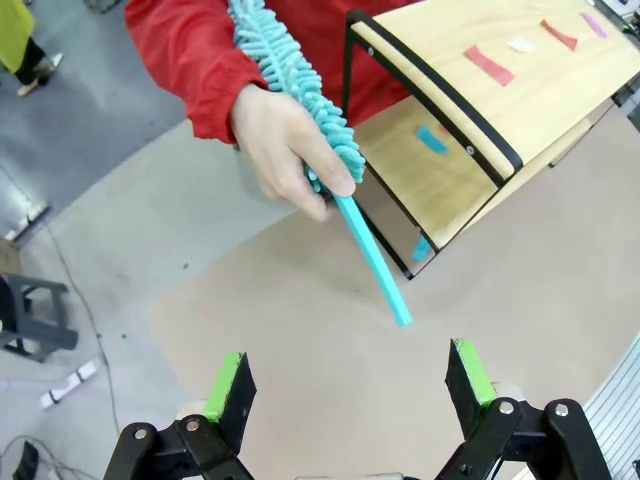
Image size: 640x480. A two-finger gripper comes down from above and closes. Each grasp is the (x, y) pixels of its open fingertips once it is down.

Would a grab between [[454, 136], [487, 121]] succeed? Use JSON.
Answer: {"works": true}

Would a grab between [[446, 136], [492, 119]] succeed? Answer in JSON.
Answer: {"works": true}

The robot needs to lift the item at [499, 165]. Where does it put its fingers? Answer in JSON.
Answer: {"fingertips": [[430, 125], [474, 92]]}

